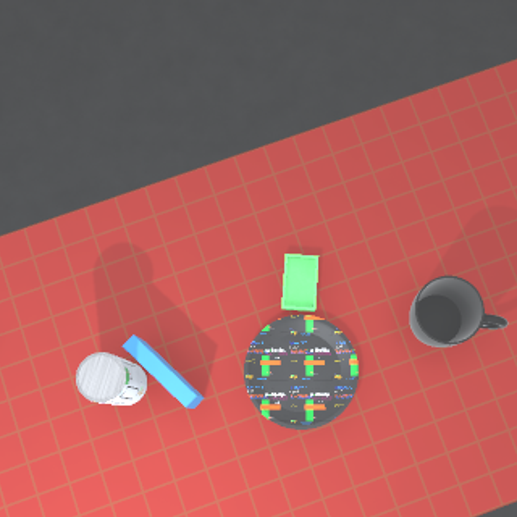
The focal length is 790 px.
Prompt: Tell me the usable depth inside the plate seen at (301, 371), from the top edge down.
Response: 0.8 centimetres

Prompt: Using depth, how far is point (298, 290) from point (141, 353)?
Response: 21.0 centimetres

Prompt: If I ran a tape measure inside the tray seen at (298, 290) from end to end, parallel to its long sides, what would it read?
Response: 6.2 centimetres

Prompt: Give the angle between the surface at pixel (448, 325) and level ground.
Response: 1°

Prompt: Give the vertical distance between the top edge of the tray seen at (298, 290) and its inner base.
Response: 0.8 centimetres

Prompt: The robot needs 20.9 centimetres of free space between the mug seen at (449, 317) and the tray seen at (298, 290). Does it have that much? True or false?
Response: false

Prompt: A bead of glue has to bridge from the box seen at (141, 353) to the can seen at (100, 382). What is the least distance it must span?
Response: 0.8 centimetres

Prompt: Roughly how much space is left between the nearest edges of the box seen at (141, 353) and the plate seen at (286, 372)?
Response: 5.2 centimetres

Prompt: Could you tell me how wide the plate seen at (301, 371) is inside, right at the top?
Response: 12.9 centimetres

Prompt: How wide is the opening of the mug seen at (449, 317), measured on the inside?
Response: 7.4 centimetres

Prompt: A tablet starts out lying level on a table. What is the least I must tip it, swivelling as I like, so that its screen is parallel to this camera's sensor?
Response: 12°

